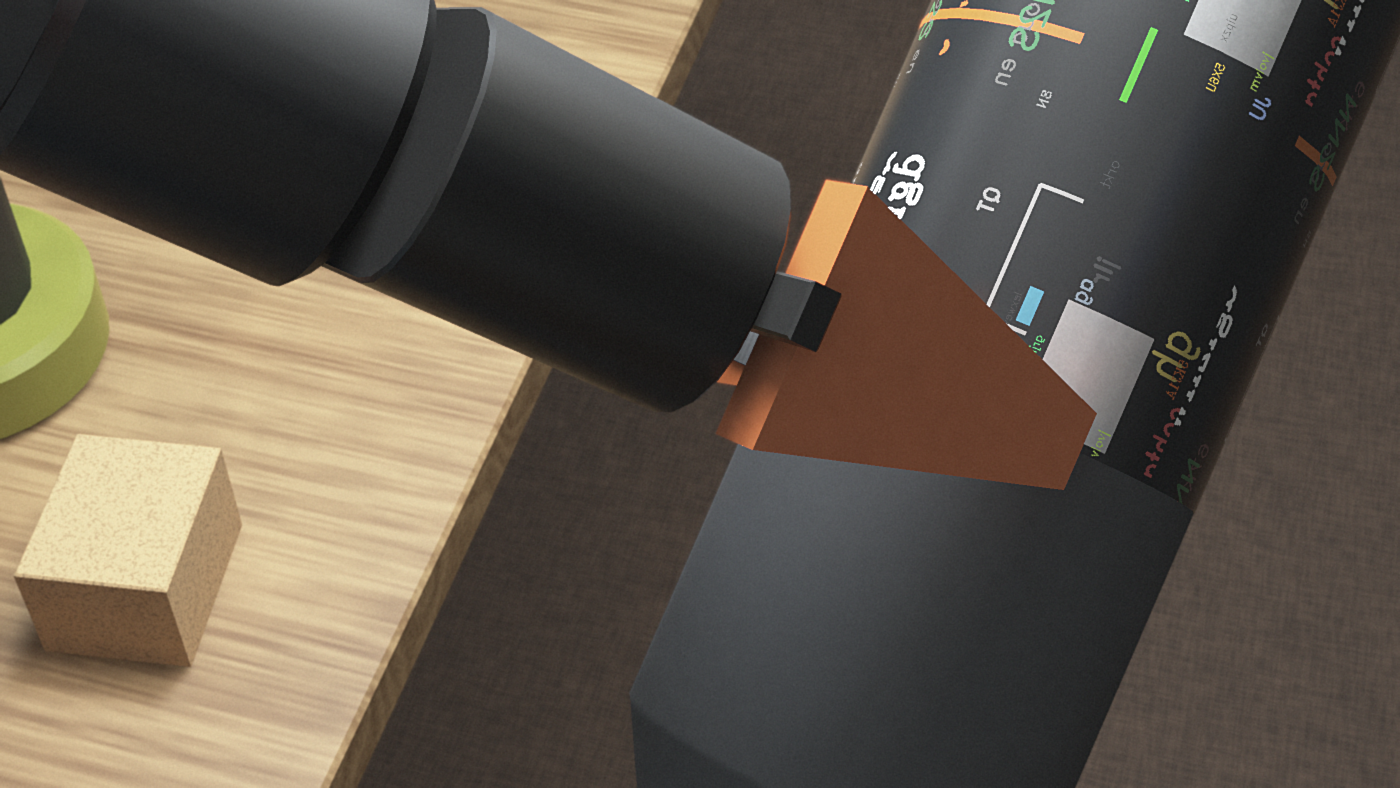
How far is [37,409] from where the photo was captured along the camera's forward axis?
76.6cm

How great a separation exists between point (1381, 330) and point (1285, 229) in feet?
5.29

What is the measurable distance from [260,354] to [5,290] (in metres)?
0.10

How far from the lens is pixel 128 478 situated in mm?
699

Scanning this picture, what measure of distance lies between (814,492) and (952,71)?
84mm

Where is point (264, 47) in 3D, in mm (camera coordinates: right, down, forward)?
(-66, -52, 306)

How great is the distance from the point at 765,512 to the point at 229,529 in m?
0.39

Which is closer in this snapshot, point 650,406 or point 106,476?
point 650,406

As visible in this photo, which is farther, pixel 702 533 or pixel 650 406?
pixel 702 533

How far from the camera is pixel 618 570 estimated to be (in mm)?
1717

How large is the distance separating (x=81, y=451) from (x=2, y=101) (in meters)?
0.42

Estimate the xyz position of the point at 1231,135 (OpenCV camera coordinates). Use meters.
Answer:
(0.096, -0.047, 0.367)

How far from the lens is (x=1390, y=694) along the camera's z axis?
1631 mm

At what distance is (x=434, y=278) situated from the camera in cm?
30.5

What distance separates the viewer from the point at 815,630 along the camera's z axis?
0.37 meters

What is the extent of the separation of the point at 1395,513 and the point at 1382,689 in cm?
18.8

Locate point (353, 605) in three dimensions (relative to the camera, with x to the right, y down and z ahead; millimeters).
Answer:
(-122, 75, 717)

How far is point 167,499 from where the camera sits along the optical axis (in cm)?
69.2

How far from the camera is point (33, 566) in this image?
2.209 feet

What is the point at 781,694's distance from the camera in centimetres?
36.7

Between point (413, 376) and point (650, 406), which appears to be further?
point (413, 376)

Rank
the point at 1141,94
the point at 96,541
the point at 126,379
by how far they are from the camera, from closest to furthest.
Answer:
the point at 1141,94 → the point at 96,541 → the point at 126,379

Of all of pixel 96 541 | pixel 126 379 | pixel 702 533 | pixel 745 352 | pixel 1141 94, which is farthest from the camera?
pixel 126 379
